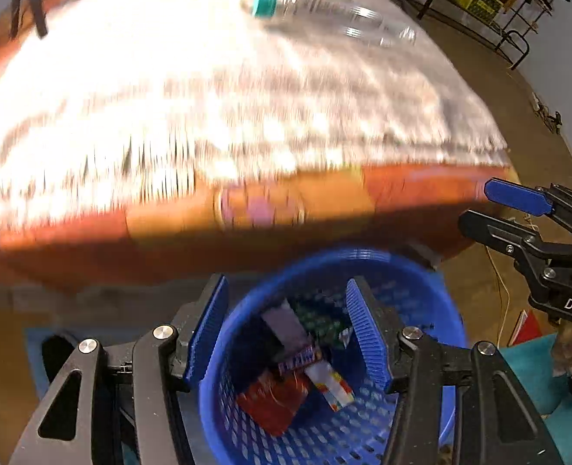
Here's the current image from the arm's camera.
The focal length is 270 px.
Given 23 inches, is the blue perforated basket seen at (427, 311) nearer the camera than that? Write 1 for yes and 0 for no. 1
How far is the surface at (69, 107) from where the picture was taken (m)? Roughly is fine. 0.14
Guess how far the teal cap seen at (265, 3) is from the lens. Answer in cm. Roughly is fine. 18
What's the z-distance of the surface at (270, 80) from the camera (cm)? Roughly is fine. 19
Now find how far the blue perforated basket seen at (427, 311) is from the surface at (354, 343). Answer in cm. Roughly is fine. 17
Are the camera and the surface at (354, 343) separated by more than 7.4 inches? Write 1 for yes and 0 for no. 1
